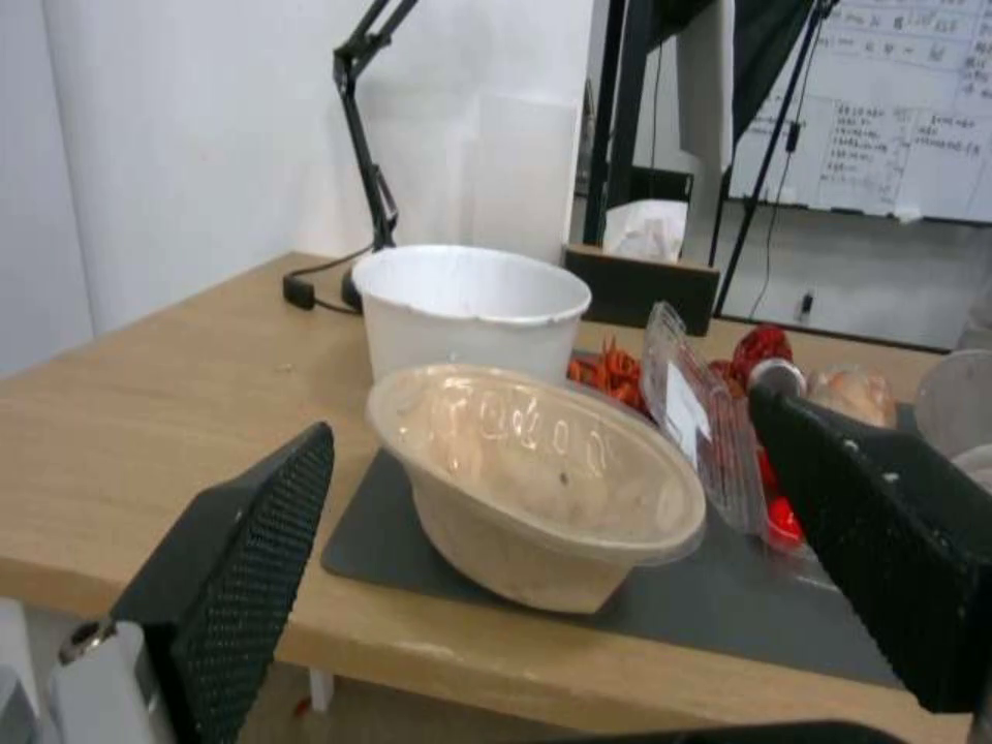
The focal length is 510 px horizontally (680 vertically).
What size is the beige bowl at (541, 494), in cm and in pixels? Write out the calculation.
True size ≈ 15.2 cm
Edge pixels: (394, 454), (701, 538)
Size in the image = √((701 − 394)² + (538 − 454)²) = 318 px
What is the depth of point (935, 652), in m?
0.075
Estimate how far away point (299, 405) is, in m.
0.437
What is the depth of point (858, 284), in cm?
265.5
